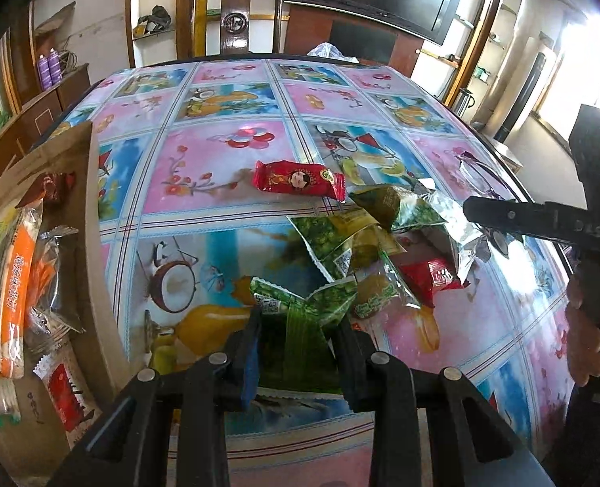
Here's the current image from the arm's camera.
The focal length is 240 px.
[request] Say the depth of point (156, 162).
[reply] 18.6 cm
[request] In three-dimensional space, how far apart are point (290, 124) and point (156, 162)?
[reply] 14.7 cm
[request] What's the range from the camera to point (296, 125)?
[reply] 24.6 cm
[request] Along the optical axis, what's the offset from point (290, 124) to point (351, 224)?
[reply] -11.0 cm
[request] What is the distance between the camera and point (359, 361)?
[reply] 7.3 cm
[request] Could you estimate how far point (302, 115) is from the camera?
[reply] 26.4 cm
